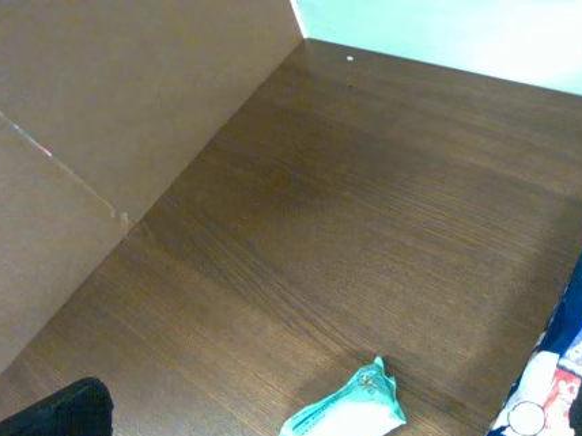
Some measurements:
**to point at the small teal packet at (337, 425) how must the gripper move in left right and up down
Round it.**
1 in to the left; 9 in down.

